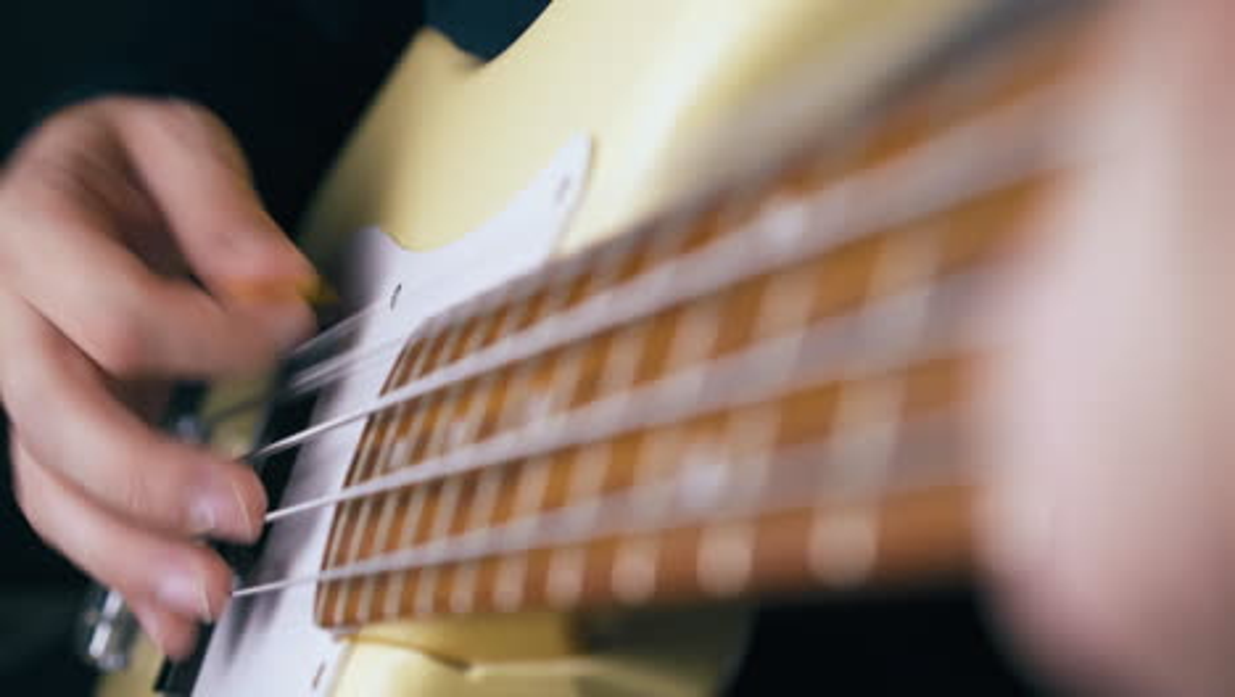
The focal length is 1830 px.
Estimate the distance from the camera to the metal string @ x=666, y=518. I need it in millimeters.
314 mm

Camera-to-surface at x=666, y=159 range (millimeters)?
415 mm

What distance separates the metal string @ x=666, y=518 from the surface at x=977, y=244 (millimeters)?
74 mm

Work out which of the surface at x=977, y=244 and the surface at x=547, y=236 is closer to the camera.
The surface at x=977, y=244

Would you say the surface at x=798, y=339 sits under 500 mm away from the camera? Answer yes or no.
Yes

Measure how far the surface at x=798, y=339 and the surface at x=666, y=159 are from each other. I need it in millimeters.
124 mm

